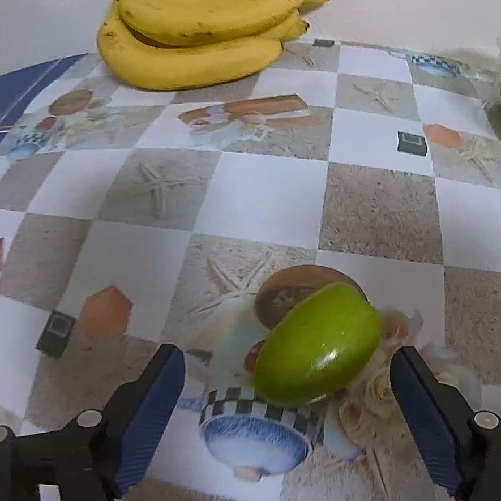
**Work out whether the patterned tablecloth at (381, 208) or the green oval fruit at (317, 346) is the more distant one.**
the patterned tablecloth

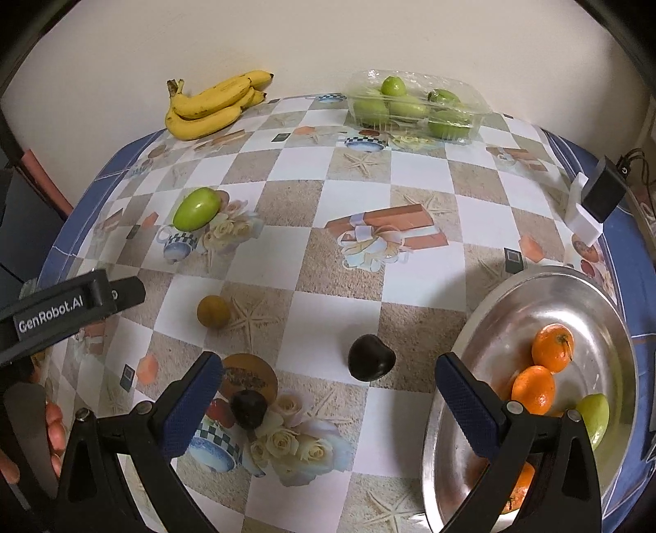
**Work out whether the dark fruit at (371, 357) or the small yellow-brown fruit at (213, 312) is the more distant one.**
the small yellow-brown fruit

